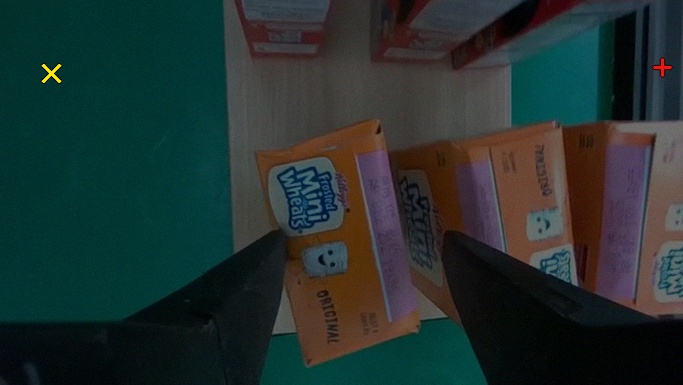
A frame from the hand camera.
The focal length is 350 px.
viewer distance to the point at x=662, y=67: 29.7 cm.
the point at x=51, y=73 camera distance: 24.3 cm.
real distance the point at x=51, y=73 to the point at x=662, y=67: 48.3 cm.
